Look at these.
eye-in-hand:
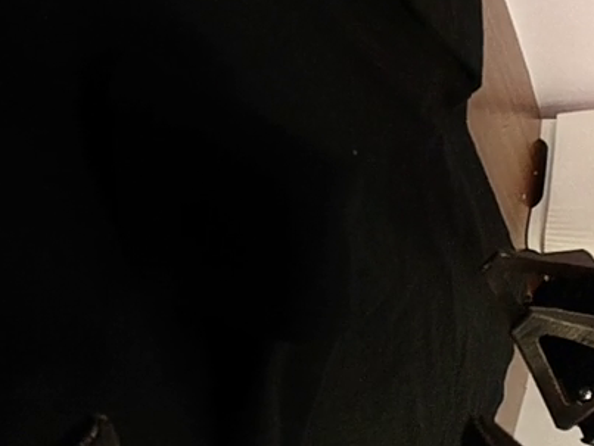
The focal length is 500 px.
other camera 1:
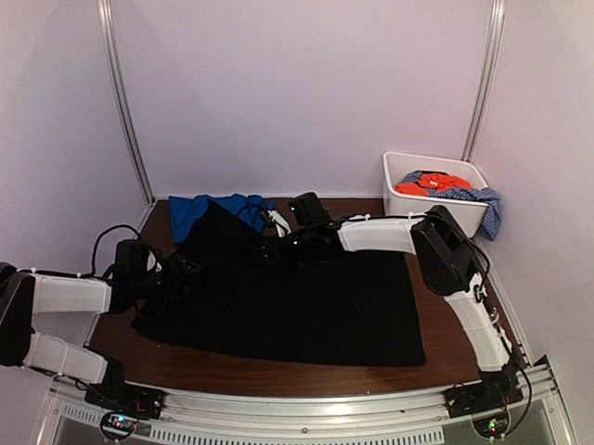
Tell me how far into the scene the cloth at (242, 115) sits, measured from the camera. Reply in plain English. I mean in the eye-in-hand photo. Estimated at 16.3 cm.
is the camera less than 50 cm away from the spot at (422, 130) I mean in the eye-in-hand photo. Yes.
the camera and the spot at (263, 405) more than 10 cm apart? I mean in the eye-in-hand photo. Yes.
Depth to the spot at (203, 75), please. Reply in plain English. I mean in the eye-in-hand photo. About 14.9 cm from the camera.
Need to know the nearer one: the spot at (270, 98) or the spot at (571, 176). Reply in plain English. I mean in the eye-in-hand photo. The spot at (270, 98), I think.
